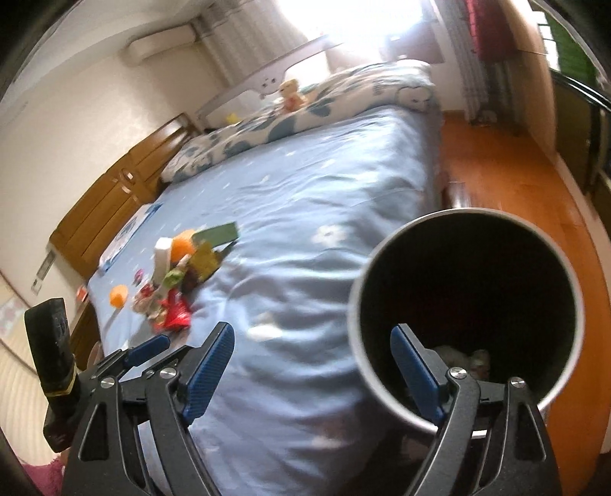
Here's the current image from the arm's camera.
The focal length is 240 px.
**Would the orange ball located at 118,296 be farther from the viewpoint than point 144,100?
[A] No
[B] Yes**
[A]

**Would point 283,121 be farther from the viewpoint than point 152,295?
[A] Yes
[B] No**
[A]

**Would point 118,337 be farther from the viewpoint than point 170,249?
[A] No
[B] Yes**
[B]

**How far would I have to move to get from point 152,295 to the orange ball located at 118,296 in a straight line?
[A] 167 cm
[B] 34 cm
[C] 57 cm
[D] 98 cm**
[B]

**What is the direct line distance between point 283,121 and point 118,337?
[A] 48 cm
[B] 10 cm
[C] 104 cm
[D] 22 cm**
[C]

**What's the distance to point 474,172 from the camera position?
[A] 49 cm
[B] 102 cm**
[B]

